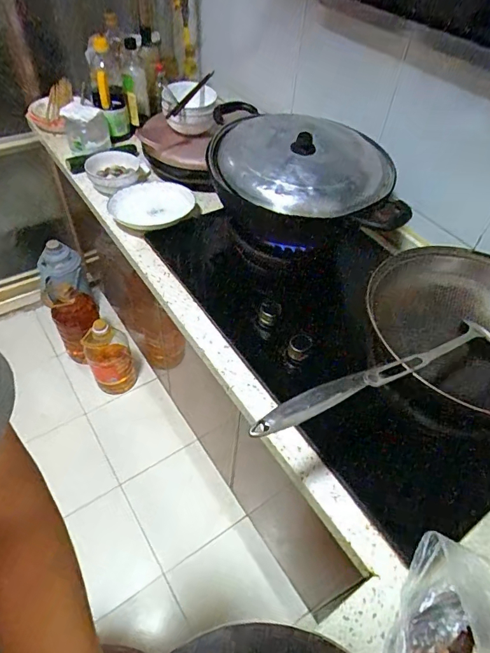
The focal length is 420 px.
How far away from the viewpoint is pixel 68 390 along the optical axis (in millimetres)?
1583

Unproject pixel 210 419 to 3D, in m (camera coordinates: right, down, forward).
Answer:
(-0.119, 0.317, 1.427)

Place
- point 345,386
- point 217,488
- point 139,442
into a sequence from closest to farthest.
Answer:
point 345,386, point 217,488, point 139,442

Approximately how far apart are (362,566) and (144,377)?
3.766 ft

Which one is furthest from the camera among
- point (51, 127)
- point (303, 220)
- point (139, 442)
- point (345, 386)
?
point (139, 442)

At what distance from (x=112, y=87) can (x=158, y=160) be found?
0.27 meters

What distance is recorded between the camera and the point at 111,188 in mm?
1001

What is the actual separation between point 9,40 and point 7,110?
0.701 feet

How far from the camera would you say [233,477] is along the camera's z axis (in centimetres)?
132.5

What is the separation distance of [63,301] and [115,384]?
353mm

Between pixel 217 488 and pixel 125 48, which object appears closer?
pixel 125 48

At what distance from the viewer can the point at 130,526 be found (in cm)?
130.1

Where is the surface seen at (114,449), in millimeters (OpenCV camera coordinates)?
(-454, 427, 1455)

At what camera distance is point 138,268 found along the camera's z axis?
0.88m

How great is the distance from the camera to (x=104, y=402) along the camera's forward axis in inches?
61.03

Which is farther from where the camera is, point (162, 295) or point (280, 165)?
point (162, 295)

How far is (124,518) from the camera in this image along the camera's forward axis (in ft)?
4.32

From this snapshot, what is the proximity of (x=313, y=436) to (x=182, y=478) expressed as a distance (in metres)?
0.85

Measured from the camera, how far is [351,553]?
56.3 cm

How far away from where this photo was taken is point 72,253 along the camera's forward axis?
1526mm

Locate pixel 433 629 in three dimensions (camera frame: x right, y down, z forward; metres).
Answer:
(0.211, 0.339, 0.467)

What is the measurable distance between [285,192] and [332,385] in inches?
13.88

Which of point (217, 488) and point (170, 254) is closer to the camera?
point (170, 254)
